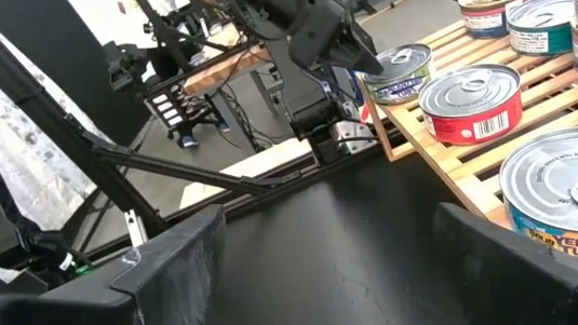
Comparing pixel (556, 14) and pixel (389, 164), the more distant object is pixel (389, 164).
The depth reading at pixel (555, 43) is 33 cm.
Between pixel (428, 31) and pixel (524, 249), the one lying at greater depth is pixel (428, 31).
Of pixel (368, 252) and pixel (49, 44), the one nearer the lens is pixel (368, 252).
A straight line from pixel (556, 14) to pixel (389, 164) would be 31 cm long.
